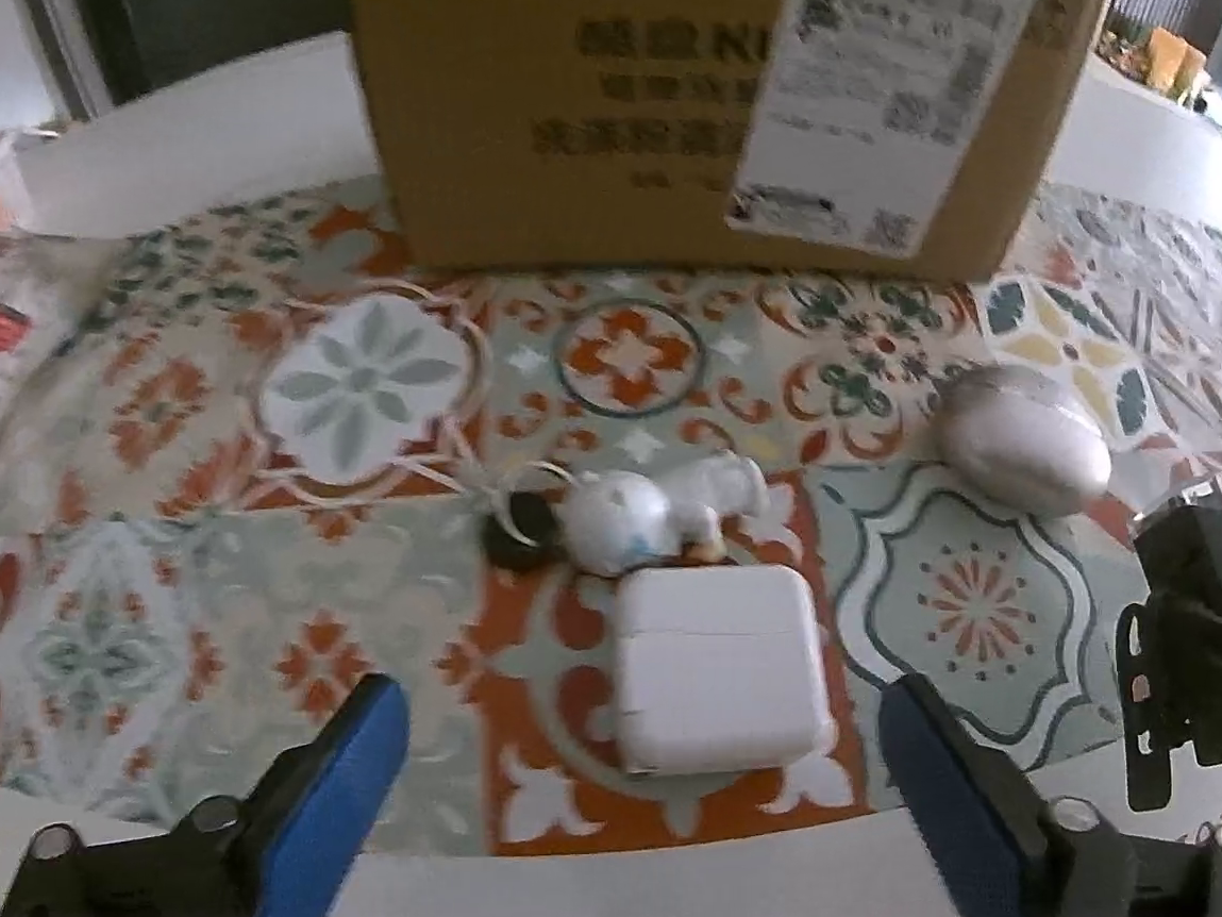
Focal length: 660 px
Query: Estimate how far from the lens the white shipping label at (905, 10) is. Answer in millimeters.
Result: Roughly 135 millimeters from the viewpoint.
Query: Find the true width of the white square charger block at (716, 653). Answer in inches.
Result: Just about 1.7 inches.
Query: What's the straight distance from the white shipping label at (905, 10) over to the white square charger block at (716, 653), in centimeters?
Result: Around 18.1 centimeters, point to point.
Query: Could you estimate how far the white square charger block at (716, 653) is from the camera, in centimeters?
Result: Around 13.4 centimeters.
